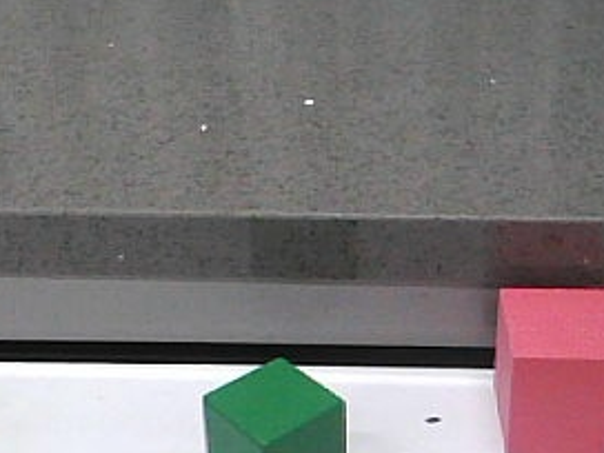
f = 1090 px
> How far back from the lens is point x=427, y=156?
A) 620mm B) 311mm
A) 620mm
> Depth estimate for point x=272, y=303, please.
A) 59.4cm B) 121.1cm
A) 59.4cm
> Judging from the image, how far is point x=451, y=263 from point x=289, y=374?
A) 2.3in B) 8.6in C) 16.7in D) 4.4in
D) 4.4in
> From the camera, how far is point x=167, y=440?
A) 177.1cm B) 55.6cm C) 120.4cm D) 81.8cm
B) 55.6cm
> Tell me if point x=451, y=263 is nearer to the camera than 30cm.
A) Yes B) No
B) No
